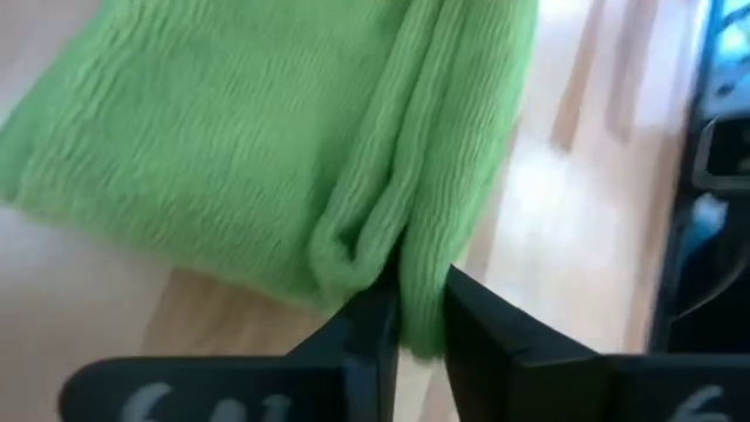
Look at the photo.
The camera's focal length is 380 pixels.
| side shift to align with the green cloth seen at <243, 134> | Left 4.4 centimeters |
